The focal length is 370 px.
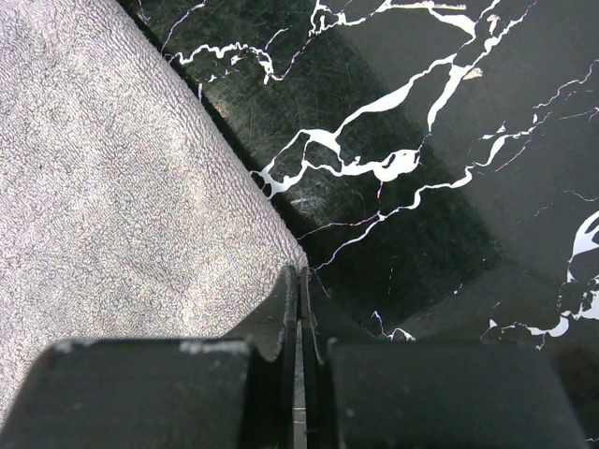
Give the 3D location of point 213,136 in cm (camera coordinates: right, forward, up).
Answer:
(-4.1, 16.7, 4.2)

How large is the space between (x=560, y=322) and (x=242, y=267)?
14.5 cm

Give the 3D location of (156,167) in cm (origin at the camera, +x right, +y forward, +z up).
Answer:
(-7.0, 17.4, 2.9)

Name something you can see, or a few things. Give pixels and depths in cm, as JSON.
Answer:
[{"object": "grey towel", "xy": [122, 196], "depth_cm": 18.0}]

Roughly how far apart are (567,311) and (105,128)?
0.230 meters

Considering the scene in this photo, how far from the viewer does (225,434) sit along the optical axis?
0.030 m

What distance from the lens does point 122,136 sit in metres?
0.175

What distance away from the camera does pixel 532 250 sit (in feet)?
0.527

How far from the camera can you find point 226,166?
165 mm

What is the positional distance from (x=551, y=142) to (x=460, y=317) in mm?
86

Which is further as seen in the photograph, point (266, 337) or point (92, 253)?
point (92, 253)

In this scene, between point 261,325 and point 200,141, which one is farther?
point 200,141

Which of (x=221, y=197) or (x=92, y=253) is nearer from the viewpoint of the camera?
(x=221, y=197)

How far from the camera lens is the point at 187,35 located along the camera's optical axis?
171 millimetres

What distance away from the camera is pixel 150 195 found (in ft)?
0.579

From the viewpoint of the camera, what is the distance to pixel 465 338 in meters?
0.169

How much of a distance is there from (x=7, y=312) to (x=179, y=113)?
0.146m

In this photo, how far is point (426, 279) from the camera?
0.554ft
